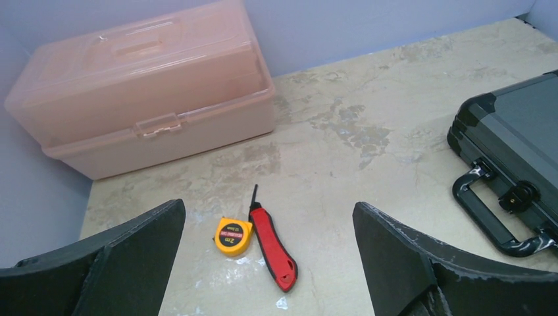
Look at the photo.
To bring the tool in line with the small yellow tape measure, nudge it left.
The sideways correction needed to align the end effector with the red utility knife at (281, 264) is 0.6cm right.
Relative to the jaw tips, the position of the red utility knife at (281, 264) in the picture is lower.
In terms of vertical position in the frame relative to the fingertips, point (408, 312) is further down.
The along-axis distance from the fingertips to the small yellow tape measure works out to 13.6cm.
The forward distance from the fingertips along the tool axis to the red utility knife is 8.3cm.
